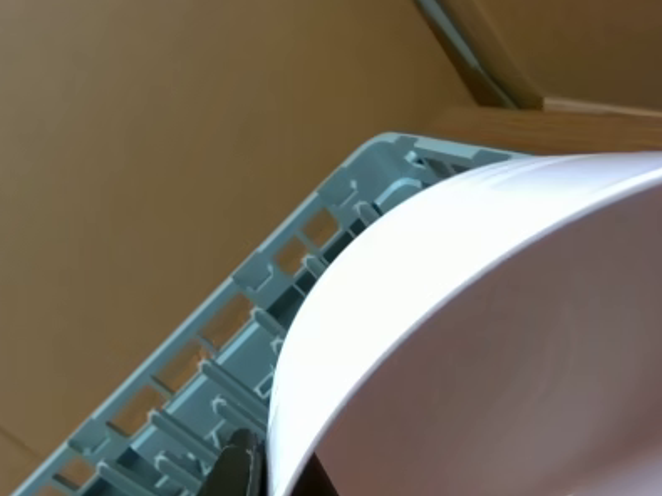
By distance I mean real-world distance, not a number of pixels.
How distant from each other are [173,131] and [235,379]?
270 millimetres

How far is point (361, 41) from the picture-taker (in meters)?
0.595

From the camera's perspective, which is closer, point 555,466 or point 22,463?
point 555,466

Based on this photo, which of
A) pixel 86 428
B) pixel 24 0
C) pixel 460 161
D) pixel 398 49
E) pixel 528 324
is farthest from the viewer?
pixel 398 49

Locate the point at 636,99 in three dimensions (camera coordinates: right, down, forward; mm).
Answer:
(238, -116, 460)

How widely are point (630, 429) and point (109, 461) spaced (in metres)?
0.388

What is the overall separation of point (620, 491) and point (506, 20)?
46.2 cm

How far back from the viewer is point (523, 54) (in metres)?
0.529

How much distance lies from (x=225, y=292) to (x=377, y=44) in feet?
1.109

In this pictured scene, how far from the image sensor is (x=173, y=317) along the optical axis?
59.3cm

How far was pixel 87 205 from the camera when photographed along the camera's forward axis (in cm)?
53.0

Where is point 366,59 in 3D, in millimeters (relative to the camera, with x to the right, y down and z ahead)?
(36, -204, 603)

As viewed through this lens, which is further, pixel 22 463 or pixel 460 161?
pixel 22 463

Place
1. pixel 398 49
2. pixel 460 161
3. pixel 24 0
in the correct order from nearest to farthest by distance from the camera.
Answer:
pixel 460 161
pixel 24 0
pixel 398 49

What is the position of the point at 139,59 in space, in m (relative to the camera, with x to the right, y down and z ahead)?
(-0.186, -0.183, 0.515)

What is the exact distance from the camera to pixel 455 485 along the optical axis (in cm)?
14.0

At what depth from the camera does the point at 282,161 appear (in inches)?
23.51

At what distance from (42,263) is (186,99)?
0.732 ft

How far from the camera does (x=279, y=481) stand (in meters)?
0.069

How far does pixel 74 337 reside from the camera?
1.823 ft

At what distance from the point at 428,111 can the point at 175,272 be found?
34.1 cm

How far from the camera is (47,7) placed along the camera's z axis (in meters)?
0.473

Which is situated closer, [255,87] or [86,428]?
[86,428]
